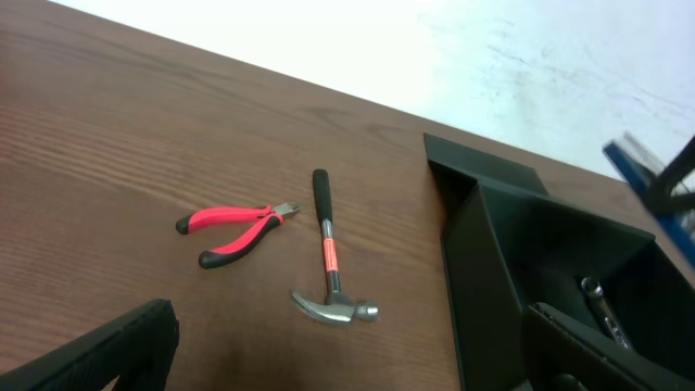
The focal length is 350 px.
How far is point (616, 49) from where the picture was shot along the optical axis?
0.522m

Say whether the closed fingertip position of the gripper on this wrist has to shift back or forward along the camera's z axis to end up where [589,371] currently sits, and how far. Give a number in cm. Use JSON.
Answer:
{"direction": "back", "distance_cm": 2.6}

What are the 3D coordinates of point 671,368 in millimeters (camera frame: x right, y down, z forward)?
(284, 152, 309)

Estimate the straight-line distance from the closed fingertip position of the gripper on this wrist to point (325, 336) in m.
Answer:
0.177

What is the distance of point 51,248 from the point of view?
247mm

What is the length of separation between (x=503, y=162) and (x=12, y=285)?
0.593 metres

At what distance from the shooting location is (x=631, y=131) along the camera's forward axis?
0.602m

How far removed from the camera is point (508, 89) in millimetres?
572

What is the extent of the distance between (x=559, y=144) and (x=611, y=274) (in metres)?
0.312

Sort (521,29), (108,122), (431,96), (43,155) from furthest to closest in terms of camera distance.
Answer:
(431,96) → (521,29) → (108,122) → (43,155)

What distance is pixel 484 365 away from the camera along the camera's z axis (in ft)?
0.813

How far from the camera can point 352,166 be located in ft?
1.430

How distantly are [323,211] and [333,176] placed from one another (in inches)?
2.88

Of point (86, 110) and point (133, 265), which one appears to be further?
point (86, 110)

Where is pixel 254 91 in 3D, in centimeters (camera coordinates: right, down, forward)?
(-13.8, -15.1, 50.8)

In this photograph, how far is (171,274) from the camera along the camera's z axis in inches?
10.17

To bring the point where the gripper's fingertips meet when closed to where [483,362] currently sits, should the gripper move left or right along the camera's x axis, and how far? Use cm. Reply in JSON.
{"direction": "right", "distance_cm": 9.6}

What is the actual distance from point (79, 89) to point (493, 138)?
608mm

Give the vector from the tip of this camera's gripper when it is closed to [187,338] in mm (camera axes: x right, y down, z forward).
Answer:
(-105, 59, 133)

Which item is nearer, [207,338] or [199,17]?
[207,338]

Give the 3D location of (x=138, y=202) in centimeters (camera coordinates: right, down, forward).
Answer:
(-18.1, 0.5, 29.9)

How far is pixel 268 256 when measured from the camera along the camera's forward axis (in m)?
0.296

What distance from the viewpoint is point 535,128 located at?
2.002 feet

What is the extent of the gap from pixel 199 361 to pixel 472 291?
20.9cm

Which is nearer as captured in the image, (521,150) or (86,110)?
(86,110)

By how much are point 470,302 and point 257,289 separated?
0.558 ft

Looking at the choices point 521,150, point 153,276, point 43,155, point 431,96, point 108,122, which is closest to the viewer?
point 153,276
